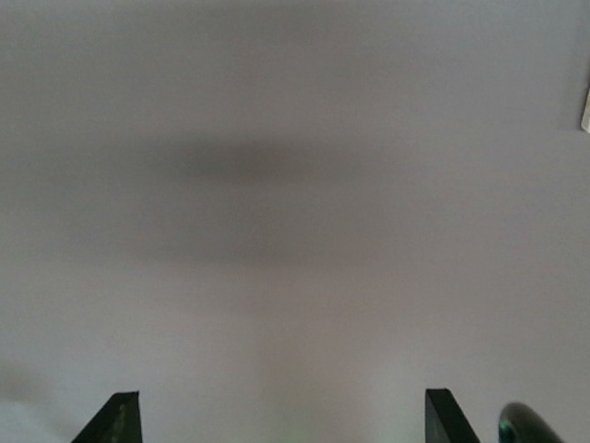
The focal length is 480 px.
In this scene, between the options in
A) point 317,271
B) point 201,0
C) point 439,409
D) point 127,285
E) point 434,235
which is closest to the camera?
point 439,409

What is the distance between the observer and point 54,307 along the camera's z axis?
0.583 m

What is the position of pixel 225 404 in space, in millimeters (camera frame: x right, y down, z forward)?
(-89, 234, 617)

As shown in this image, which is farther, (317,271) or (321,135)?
(317,271)

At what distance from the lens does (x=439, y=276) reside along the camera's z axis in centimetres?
47.9

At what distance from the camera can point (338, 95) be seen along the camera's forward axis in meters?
0.412

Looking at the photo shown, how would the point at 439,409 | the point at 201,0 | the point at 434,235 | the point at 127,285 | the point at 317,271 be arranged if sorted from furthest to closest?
the point at 127,285 > the point at 317,271 > the point at 434,235 > the point at 201,0 > the point at 439,409

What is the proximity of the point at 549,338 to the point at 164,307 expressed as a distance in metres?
0.422

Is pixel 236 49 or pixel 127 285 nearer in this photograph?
pixel 236 49

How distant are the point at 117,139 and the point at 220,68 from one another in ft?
0.415

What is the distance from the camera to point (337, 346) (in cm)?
54.3

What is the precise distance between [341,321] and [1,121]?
15.60 inches

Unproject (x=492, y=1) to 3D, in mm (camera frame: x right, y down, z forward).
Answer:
(150, -168, 360)

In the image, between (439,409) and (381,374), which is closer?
(439,409)

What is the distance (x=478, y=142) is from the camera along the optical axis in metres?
0.411

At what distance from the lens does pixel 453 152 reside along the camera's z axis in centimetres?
41.9

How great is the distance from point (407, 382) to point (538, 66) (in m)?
0.362

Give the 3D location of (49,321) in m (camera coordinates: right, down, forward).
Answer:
(-0.299, 0.122, 0.596)

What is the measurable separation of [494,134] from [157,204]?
326 millimetres

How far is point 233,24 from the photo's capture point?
40.0cm

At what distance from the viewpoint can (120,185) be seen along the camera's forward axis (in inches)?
19.26

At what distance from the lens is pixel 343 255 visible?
48.6 cm

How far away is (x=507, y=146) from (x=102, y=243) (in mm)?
417
